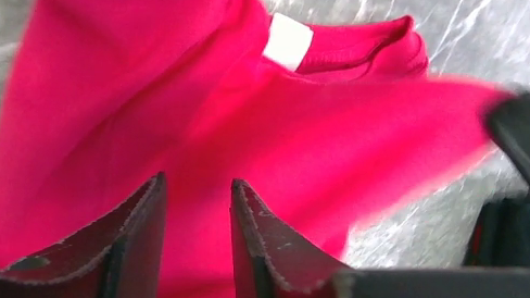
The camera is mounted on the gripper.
1. If the photo were mistakenly rotated 180 degrees and then flipped left-to-right, which side of centre would the cloth at pixel (142, 76) be on, left or right?
Left
2. If one sentence says the cloth at pixel (142, 76) is not left of centre and another says the cloth at pixel (142, 76) is not right of centre, which sentence is correct, the first or the second?
The second
